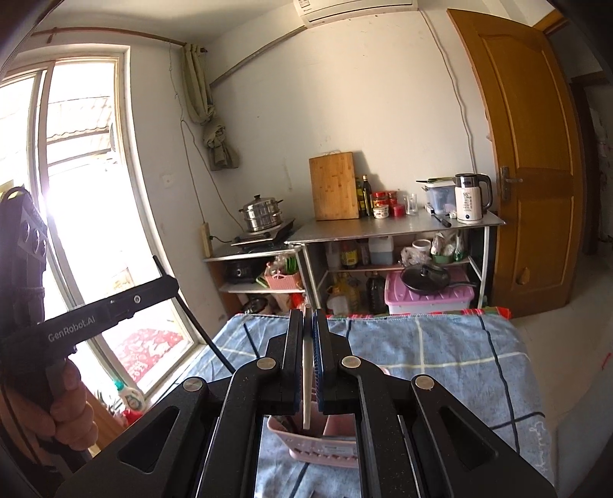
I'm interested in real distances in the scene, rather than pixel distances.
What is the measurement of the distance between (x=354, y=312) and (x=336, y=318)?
110.8 cm

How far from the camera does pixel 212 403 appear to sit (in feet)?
0.203

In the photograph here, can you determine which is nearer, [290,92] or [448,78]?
[448,78]

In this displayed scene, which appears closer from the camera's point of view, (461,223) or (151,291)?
(151,291)

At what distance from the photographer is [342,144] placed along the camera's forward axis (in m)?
1.434

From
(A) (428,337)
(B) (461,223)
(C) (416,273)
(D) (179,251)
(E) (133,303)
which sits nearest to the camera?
(E) (133,303)

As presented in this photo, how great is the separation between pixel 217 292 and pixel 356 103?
1.652 meters

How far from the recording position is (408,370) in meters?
0.385

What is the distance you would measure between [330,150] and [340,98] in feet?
1.264

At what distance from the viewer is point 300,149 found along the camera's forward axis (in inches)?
60.70

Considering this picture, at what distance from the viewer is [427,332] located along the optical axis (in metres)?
0.457

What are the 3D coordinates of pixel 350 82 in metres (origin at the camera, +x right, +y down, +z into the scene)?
(0.302, -1.159, 1.234)

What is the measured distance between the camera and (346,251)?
1.565 m

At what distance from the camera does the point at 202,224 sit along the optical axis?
60.30 inches

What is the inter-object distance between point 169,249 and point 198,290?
0.358 m

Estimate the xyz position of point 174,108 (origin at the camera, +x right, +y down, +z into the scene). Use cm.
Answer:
(-90.9, -104.3, 121.9)

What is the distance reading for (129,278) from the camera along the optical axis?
3.292m
